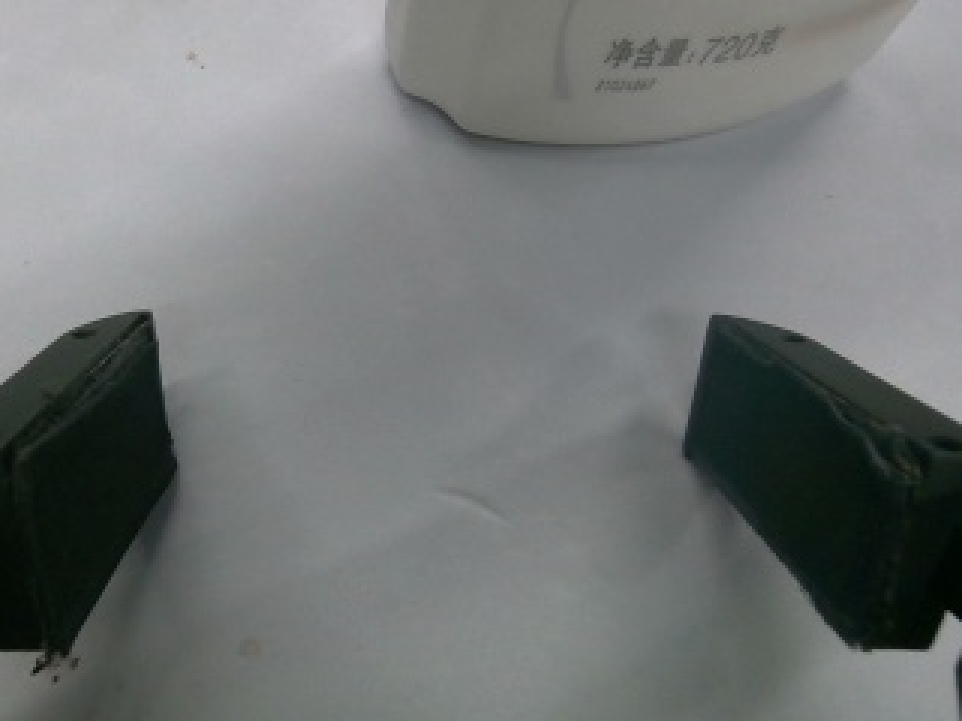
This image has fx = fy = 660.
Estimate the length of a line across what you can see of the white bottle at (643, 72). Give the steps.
Actual span ≈ 8.8 cm
Edges: (395, 72), (846, 72)
Span in pixels = 846 - 395 = 451 px
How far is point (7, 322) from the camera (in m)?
0.110
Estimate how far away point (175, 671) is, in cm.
9.0
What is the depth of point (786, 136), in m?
0.131
